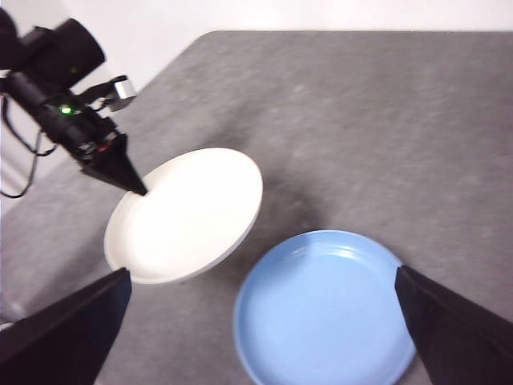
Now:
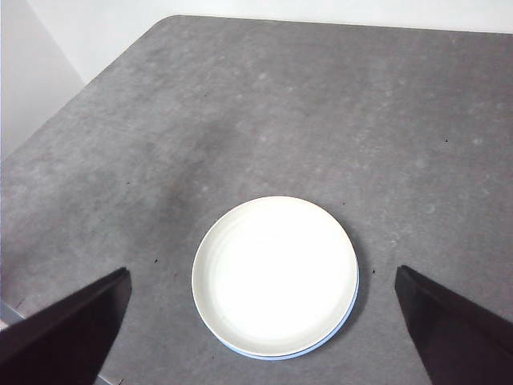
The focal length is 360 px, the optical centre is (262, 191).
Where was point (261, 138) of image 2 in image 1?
[295, 153]
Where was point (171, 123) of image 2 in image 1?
[205, 139]
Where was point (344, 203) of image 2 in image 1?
[384, 224]
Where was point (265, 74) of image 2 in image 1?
[302, 86]
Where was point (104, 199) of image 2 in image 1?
hidden
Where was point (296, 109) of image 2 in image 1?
[334, 122]
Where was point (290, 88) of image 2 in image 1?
[327, 100]
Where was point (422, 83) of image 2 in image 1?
[476, 91]
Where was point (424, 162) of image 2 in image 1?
[479, 179]
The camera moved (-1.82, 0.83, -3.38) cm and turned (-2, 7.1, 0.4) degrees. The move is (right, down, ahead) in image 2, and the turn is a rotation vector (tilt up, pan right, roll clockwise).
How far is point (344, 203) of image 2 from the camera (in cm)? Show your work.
Same point in image 1: (384, 224)
Lens distortion: small
With the camera's turn undone = (384, 224) rotated by (2, -7.1, -0.4) degrees = (336, 210)
Shift in x = 336 − 344 = -8 px, too small to triangulate
Estimated depth ≈ 50.8 cm
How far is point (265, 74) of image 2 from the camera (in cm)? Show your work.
Same point in image 1: (302, 86)
Lens distortion: small
With the camera's turn undone = (302, 86) rotated by (2, -7.1, -0.4) degrees = (257, 73)
Shift in x = 257 − 265 = -8 px, too small to triangulate
Estimated depth ≈ 72.6 cm
